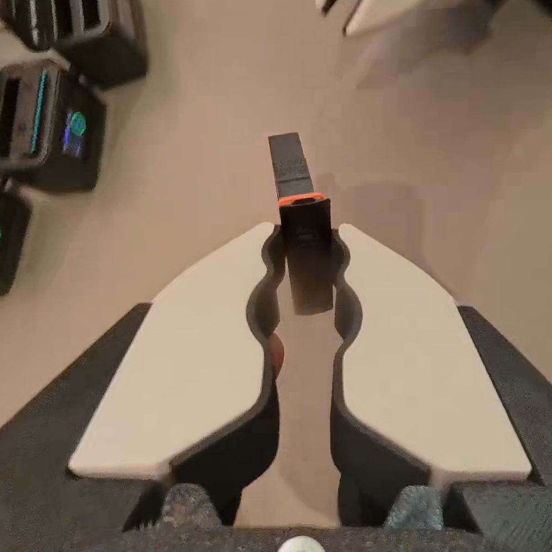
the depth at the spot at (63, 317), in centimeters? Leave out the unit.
31.4
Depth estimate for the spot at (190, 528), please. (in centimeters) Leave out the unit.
5.6
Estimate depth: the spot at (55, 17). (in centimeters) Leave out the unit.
29.7
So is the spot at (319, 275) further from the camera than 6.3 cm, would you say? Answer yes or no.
Yes.
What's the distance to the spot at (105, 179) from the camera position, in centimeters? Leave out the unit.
32.6
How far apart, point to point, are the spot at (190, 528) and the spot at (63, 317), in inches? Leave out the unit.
11.4
